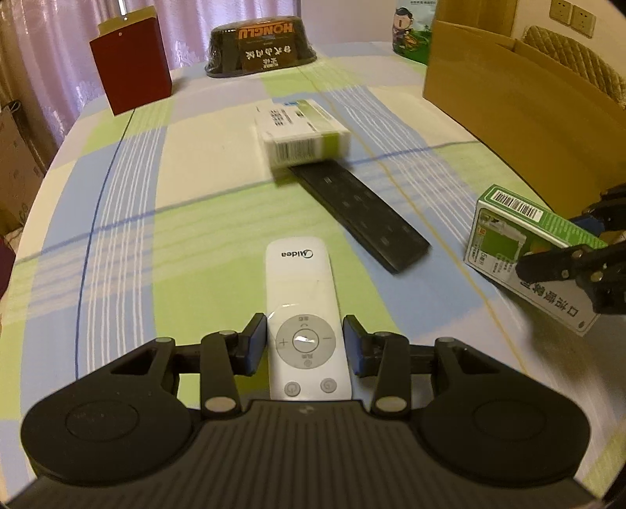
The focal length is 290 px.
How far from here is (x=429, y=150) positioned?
0.285 meters

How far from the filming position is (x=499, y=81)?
23.1cm

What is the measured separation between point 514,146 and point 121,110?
56.3 cm

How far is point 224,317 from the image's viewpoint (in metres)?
0.176

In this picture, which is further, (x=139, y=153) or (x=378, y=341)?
(x=139, y=153)

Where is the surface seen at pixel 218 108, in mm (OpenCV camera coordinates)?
(-120, -191, 350)

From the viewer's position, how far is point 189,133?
0.313 metres

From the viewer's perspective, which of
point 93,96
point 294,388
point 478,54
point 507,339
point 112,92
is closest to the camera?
point 294,388

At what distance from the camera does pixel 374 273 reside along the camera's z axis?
19.3 cm

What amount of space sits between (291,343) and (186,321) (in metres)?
0.076

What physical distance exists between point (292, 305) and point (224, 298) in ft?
0.174

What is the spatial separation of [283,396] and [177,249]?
14.0cm

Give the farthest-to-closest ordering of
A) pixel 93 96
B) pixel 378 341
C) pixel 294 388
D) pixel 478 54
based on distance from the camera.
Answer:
1. pixel 93 96
2. pixel 478 54
3. pixel 294 388
4. pixel 378 341

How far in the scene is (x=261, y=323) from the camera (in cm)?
14.0

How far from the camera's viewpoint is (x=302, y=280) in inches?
6.63

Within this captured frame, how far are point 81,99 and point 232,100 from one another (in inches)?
49.54

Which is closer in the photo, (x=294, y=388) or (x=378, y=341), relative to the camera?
(x=378, y=341)

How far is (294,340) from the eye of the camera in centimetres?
14.4

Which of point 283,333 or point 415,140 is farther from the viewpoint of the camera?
point 415,140

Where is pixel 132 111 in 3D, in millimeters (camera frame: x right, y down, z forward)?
(-283, -226, 374)

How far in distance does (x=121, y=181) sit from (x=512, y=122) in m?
0.436

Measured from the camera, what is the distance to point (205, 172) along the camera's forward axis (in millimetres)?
265

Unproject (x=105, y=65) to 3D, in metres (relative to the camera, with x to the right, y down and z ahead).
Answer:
(-0.305, -0.279, 0.297)
